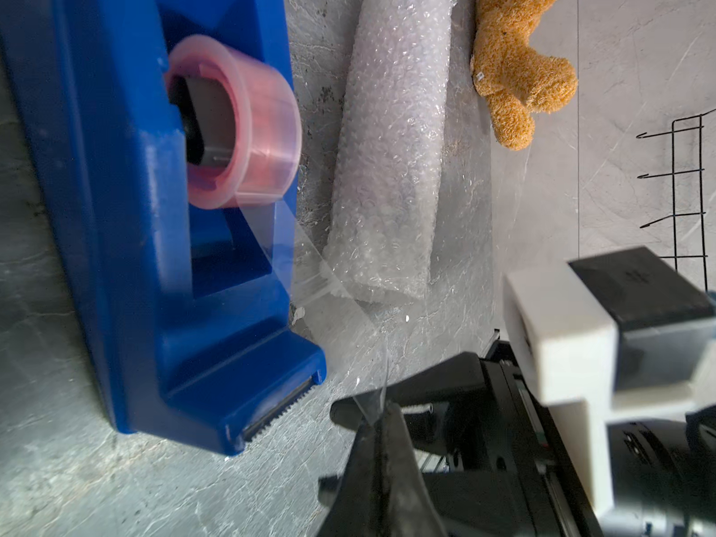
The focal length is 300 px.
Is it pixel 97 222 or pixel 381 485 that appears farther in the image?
pixel 97 222

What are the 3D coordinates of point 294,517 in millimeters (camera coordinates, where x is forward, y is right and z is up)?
(197, -39, -146)

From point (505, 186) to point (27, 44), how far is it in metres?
0.79

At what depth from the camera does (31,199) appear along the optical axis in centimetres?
10.5

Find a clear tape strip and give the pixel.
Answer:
(338, 315)

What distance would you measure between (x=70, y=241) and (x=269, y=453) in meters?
0.14

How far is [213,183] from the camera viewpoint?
0.09 m

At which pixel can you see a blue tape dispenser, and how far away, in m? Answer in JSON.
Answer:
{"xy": [139, 232], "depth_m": 0.082}

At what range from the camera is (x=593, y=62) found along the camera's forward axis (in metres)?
0.58

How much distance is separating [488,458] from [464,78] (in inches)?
21.32

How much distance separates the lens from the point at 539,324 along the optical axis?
0.267 ft

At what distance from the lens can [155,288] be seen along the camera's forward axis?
3.40 inches

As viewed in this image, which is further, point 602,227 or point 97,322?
point 602,227

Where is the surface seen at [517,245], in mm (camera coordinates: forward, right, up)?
(732, 406, 56)

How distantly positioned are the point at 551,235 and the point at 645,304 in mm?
732

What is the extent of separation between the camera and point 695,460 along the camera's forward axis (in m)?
0.12

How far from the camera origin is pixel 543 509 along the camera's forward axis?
0.10 meters

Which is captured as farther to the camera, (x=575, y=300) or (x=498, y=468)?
(x=498, y=468)

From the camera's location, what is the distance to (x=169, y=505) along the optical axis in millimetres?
140
